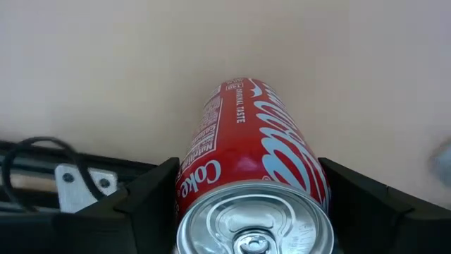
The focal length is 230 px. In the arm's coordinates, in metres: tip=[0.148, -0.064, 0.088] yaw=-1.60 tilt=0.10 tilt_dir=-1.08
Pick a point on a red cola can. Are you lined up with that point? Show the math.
Red cola can: at (251, 176)
Spot straight below the gripper: (248, 169)
Error right in the picture ≈ -0.005 m
Error up in the picture ≈ 0.014 m (as if seen from straight overhead; perspective puts the point's pixel below the landing spot)
Picture right, in the arm's axes = (cos(yaw), sin(yaw)) = (cos(-1.60), sin(-1.60)) = (-0.029, -1.000)
Picture up, in the arm's axes = (-sin(yaw), cos(yaw)) = (1.000, -0.029)
Move = error right · picture right + error up · picture up = -0.005 · (-0.029, -1.000) + 0.014 · (1.000, -0.029) = (0.014, 0.005) m
Target = tip + move = (0.148, -0.064) + (0.014, 0.005) = (0.162, -0.059) m
Length of the move = √(0.014² + 0.005²) = 0.015 m
Lined up (within 0.02 m)? 0.015 < 0.02, so yes
